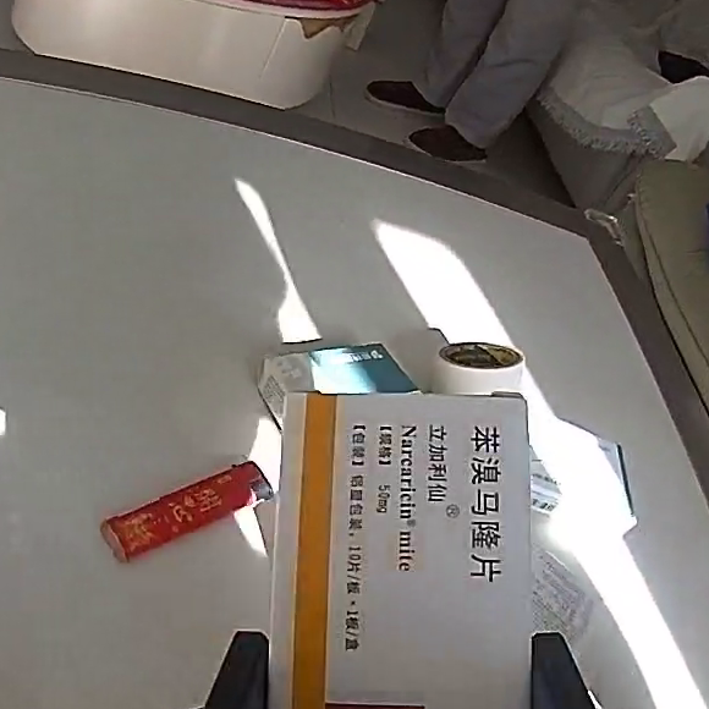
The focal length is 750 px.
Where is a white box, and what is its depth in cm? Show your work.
Position in the image: (401, 652)
Edges: (272, 652), (530, 661)
Apparent size = √((530 − 272)² + (661 − 652)²) = 258 px
Physical size ≈ 4.0 cm
Depth = focal length × physical size / apparent size = 750 × 4.0 / 258 = 11.6 cm
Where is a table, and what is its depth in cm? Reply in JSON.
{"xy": [16, 298], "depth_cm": 32.7}
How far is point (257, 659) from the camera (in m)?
0.108
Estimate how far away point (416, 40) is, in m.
2.268
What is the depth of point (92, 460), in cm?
29.9
